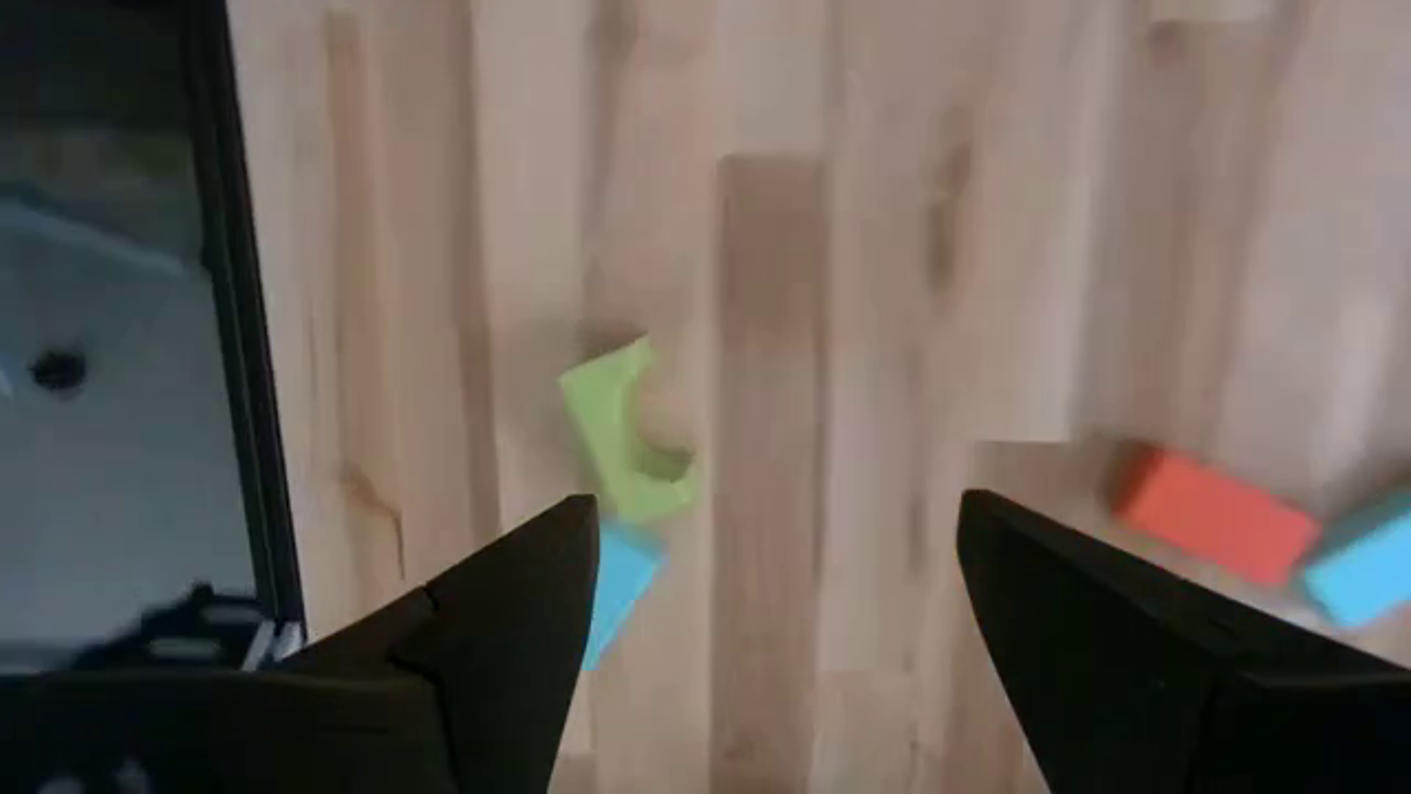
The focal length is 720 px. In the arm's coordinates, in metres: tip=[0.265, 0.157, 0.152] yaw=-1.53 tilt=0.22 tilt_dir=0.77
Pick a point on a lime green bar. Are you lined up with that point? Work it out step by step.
Lime green bar: pixel (644, 475)
Going straight down, the gripper lands at: (814, 362)
Error right in the picture ≈ -0.059 m
Error up in the picture ≈ -0.037 m
Picture right, in the arm's axes = (cos(yaw), sin(yaw)) = (cos(-1.53), sin(-1.53)) = (0.041, -0.999)
Picture up, in the arm's axes = (-sin(yaw), cos(yaw)) = (0.999, 0.041)
Move = error right * picture right + error up * picture up = -0.059 * (0.041, -0.999) + (-0.037) * (0.999, 0.041) = (-0.039, 0.057) m
Target = tip + move = (0.265, 0.157) + (-0.039, 0.057) = (0.226, 0.214) m
Distance to move = sqrt((-0.039)^2 + 0.057^2) = 0.069 m
Lined up (within 0.02 m)? 0.069 >= 0.02, so no
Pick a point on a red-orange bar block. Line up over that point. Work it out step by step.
Red-orange bar block: pixel (1187, 506)
Going straight down, the gripper lands at: (814, 362)
Error right in the picture ≈ 0.131 m
Error up in the picture ≈ -0.046 m
Picture right, in the arm's axes = (cos(yaw), sin(yaw)) = (cos(-1.53), sin(-1.53)) = (0.041, -0.999)
Picture up, in the arm's axes = (-sin(yaw), cos(yaw)) = (0.999, 0.041)
Move = error right * picture right + error up * picture up = 0.131 * (0.041, -0.999) + (-0.046) * (0.999, 0.041) = (-0.041, -0.133) m
Target = tip + move = (0.265, 0.157) + (-0.041, -0.133) = (0.224, 0.024) m
Distance to move = sqrt((-0.041)^2 + (-0.133)^2) = 0.139 m
Lined up to begin with (within 0.02 m)? 0.139 >= 0.02, so no
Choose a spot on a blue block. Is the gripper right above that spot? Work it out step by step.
Blue block: pixel (1359, 576)
Going straight down, the gripper lands at: (814, 362)
Error right in the picture ≈ 0.191 m
Error up in the picture ≈ -0.071 m
Picture right, in the arm's axes = (cos(yaw), sin(yaw)) = (cos(-1.53), sin(-1.53)) = (0.041, -0.999)
Picture up, in the arm's axes = (-sin(yaw), cos(yaw)) = (0.999, 0.041)
Move = error right * picture right + error up * picture up = 0.191 * (0.041, -0.999) + (-0.071) * (0.999, 0.041) = (-0.063, -0.194) m
Target = tip + move = (0.265, 0.157) + (-0.063, -0.194) = (0.202, -0.037) m
Distance to move = sqrt((-0.063)^2 + (-0.194)^2) = 0.204 m
Lined up (within 0.02 m)? 0.204 >= 0.02, so no
